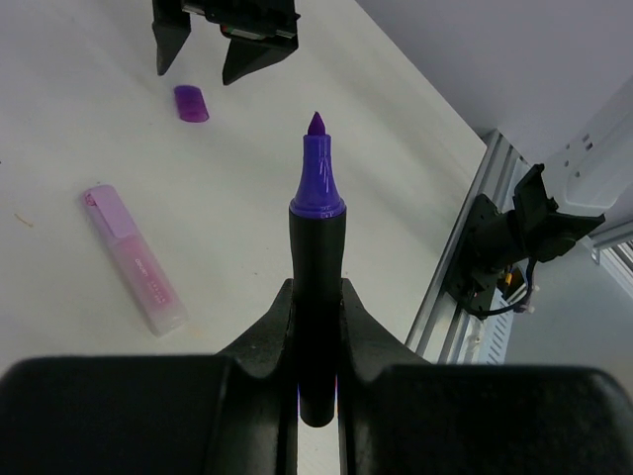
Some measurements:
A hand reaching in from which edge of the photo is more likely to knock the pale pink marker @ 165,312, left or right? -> left
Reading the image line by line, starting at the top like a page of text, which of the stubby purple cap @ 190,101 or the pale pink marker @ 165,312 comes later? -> the pale pink marker
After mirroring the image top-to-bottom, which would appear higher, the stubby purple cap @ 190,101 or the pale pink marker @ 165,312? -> the pale pink marker
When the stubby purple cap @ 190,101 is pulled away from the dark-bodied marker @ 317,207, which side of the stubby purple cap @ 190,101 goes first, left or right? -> left
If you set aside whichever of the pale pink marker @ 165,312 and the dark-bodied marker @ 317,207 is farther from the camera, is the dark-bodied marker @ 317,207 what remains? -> yes
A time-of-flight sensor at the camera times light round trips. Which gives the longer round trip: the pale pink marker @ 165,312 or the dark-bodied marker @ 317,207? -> the pale pink marker
